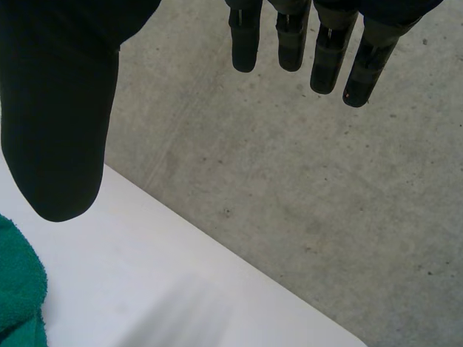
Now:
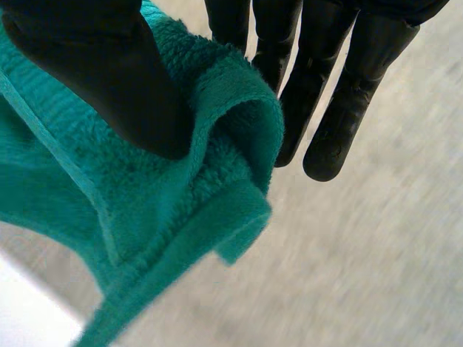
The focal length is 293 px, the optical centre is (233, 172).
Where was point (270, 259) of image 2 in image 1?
[352, 163]
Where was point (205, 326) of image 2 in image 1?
[296, 223]
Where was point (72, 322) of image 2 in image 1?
[186, 224]
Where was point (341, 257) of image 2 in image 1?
[422, 157]
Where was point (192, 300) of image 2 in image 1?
[283, 202]
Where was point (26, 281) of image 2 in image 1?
[145, 195]
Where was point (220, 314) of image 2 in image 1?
[309, 212]
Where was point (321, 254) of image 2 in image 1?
[402, 155]
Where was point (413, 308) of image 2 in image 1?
out of view
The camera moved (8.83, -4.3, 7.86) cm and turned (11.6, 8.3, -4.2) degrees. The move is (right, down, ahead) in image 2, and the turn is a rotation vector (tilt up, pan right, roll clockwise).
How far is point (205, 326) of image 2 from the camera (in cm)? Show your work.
In image 1: (296, 223)
Lens distortion: small
Corrected for the turn = (296, 223) rotated by (-11.6, -8.3, 4.2) degrees = (249, 289)
Disparity in x = 249 - 205 = 44 px
Pixels from centre = 249 - 233 = 16 px
Depth = (focal length * move right - pixels from centre * move ahead) / disparity = (293 * 8.83 - 16 * 7.86) / 44 = (2587.19 - 125.76) / 44 = 2461.43 / 44 = 55.9 cm
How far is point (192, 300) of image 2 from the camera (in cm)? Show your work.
In image 1: (283, 202)
Lens distortion: small
Corrected for the turn = (283, 202) rotated by (-11.6, -8.3, 4.2) degrees = (237, 265)
Disparity in x = 237 - 192 = 45 px
Pixels from centre = 237 - 233 = 4 px
Depth = (focal length * move right - pixels from centre * move ahead) / disparity = (293 * 8.83 - 4 * 7.86) / 45 = (2587.19 - 31.44) / 45 = 2555.75 / 45 = 56.8 cm
